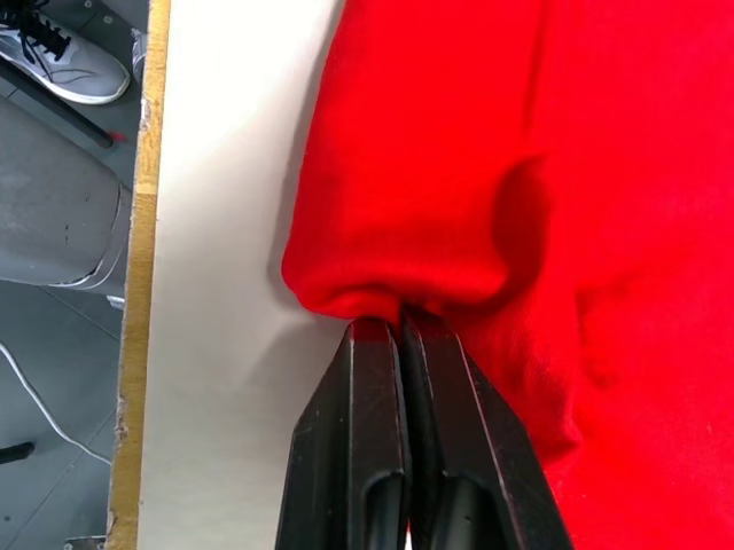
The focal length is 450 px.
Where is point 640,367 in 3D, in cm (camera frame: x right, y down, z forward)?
(6.0, 2.0, 9.9)

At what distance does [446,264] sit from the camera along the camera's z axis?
0.090 meters

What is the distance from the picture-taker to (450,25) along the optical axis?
104 mm

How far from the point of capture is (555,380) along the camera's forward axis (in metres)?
0.088

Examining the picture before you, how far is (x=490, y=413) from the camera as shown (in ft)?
0.214

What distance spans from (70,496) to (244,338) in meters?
0.840

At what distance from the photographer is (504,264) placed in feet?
0.304

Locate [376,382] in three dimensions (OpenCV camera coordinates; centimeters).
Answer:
(0.2, 1.6, 6.8)

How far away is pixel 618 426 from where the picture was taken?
0.098 m

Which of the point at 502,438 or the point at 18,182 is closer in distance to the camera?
the point at 502,438

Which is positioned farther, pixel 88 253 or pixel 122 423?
pixel 88 253

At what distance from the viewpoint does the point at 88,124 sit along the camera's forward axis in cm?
76.6

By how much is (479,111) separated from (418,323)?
5.6 cm

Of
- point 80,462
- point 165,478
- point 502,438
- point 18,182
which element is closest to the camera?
point 502,438

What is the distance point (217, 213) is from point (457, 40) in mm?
69

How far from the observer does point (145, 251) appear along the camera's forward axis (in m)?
0.096

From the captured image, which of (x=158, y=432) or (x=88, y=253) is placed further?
(x=88, y=253)

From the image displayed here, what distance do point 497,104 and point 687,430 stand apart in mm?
87

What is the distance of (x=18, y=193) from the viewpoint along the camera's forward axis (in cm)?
21.8

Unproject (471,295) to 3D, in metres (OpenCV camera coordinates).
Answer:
(0.021, 0.004, 0.090)

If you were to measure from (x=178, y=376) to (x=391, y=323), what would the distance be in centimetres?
4.6

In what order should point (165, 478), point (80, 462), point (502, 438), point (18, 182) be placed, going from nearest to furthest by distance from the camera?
point (502, 438), point (165, 478), point (18, 182), point (80, 462)

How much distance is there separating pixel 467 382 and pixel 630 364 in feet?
0.170
